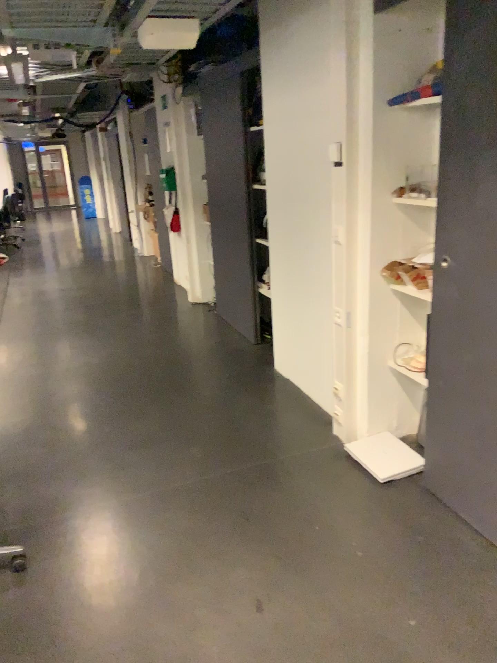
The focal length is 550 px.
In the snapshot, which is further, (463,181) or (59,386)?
(59,386)

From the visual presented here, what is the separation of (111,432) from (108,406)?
35 centimetres

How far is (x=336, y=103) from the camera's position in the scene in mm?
2467

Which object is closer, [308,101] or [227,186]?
[308,101]

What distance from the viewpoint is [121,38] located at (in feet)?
9.70

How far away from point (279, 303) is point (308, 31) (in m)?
1.57

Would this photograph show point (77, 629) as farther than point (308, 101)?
No

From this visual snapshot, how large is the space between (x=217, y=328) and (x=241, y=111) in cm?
181

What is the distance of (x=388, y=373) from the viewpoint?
9.14ft

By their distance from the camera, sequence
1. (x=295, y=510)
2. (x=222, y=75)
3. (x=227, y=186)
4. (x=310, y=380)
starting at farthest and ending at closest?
(x=227, y=186) > (x=222, y=75) > (x=310, y=380) > (x=295, y=510)

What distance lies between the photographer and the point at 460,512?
2.26 meters

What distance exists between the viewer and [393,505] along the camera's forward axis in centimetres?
240

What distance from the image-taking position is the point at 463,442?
7.18ft

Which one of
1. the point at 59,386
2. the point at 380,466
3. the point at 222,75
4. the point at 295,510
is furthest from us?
the point at 222,75

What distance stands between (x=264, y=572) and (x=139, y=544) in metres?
0.54

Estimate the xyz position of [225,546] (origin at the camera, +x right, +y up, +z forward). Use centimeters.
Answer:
(-9, -89, 221)

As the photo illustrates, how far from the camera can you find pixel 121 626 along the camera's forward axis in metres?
1.87

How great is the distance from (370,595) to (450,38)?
1935 millimetres

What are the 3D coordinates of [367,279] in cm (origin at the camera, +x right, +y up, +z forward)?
(58, 21, 264)

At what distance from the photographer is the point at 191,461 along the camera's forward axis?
9.31 ft

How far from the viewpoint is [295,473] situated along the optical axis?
2670 millimetres

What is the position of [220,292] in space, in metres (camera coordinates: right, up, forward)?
(-0.25, 0.29, 4.98)

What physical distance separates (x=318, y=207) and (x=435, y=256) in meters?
1.08
